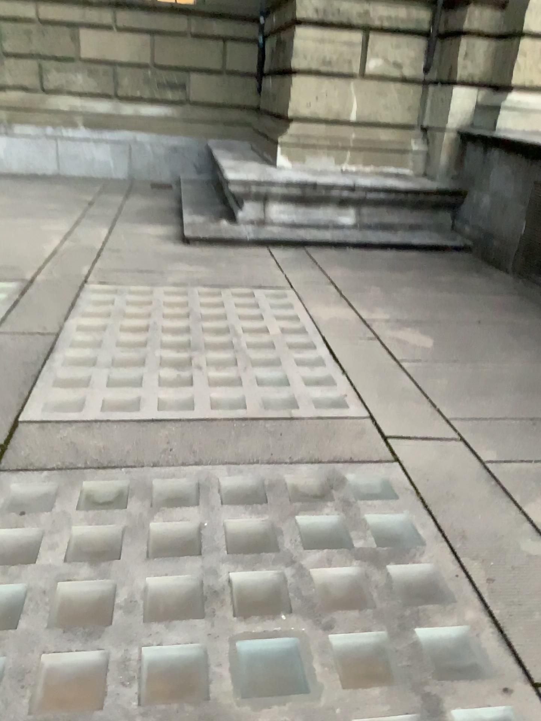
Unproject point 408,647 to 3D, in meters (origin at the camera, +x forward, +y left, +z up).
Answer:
(1.75, -0.41, -0.87)

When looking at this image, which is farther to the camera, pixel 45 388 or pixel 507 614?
pixel 45 388

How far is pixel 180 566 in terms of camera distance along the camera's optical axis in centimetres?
200

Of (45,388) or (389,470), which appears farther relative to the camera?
(45,388)

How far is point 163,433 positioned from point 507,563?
1.52 meters

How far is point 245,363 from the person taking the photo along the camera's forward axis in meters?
3.58

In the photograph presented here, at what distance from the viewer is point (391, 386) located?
11.2 feet

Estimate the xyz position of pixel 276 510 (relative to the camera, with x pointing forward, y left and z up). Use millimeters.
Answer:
(2318, -26, -610)

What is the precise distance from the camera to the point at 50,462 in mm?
2494

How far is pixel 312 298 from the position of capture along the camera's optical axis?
4.78m

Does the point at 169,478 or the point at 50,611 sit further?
the point at 169,478

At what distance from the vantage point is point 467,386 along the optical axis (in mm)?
3510

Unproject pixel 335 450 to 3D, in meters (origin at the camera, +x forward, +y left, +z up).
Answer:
(2.74, -0.30, -0.45)

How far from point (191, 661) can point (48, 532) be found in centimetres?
75

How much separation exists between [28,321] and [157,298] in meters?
0.96

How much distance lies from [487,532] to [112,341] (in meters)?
2.47

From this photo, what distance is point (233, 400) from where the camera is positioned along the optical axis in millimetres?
3131

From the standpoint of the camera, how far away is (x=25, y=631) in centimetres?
172

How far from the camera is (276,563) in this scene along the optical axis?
205 cm

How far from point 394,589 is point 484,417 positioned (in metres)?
1.45

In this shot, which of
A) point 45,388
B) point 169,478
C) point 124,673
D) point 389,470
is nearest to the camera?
point 124,673

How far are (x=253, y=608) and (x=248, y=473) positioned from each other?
721mm

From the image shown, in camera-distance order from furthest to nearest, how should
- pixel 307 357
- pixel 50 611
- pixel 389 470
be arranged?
pixel 307 357 → pixel 389 470 → pixel 50 611
